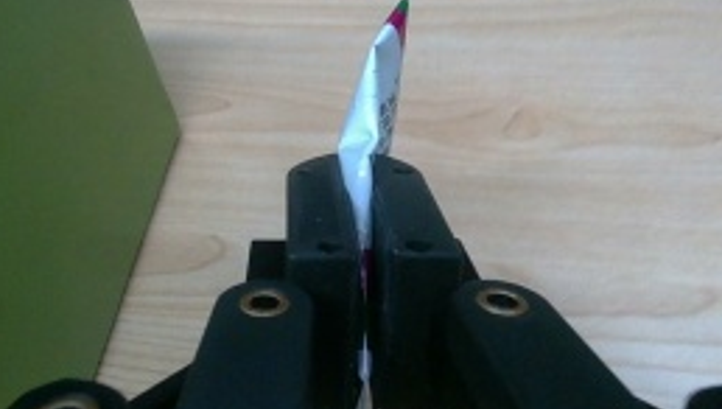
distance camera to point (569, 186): 191mm
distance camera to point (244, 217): 192mm
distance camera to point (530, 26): 237mm
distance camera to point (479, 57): 230mm
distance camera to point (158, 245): 188mm
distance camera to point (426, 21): 246mm
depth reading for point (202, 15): 262mm
